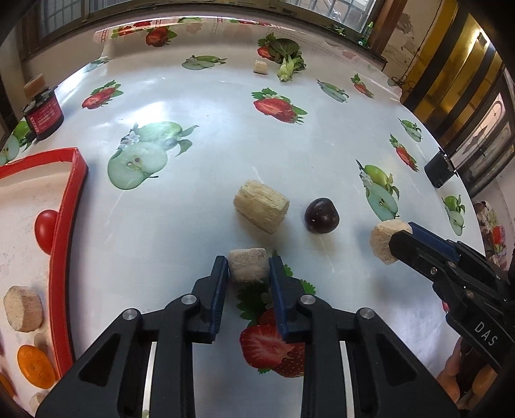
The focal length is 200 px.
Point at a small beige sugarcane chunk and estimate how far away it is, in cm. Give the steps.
Position in the image: (248, 268)
Endpoints: (229, 266), (268, 263)
Span in the image = sqrt((268 - 229)^2 + (266 - 263)^2) = 39 px
Actual span ≈ 2.3 cm
Depth = focal length * actual span / span in the image = 200 * 2.3 / 39 = 11.8 cm
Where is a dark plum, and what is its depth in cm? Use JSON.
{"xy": [322, 214], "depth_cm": 14.2}
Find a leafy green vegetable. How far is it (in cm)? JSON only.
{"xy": [288, 61], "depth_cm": 29.9}
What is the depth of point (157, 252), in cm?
12.6
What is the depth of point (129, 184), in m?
0.15
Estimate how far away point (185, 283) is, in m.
0.12
